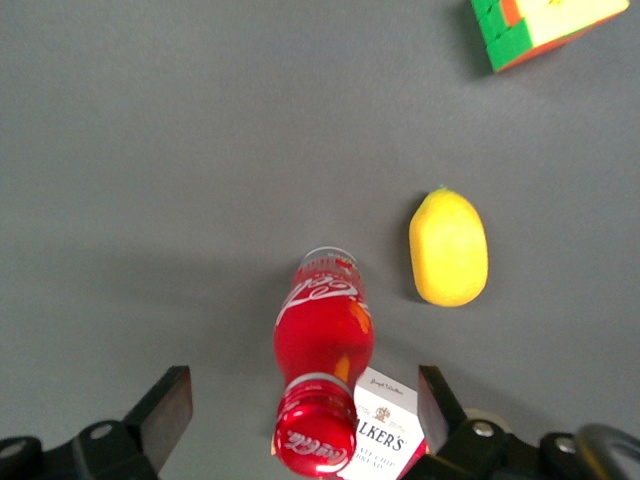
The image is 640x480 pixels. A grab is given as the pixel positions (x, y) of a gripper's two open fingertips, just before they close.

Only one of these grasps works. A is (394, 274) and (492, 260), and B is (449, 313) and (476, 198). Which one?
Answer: A

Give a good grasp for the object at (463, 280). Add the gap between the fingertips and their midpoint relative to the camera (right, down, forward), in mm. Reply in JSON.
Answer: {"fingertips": [[394, 250], [488, 243]], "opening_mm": 71, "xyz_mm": [88, 5, 288]}

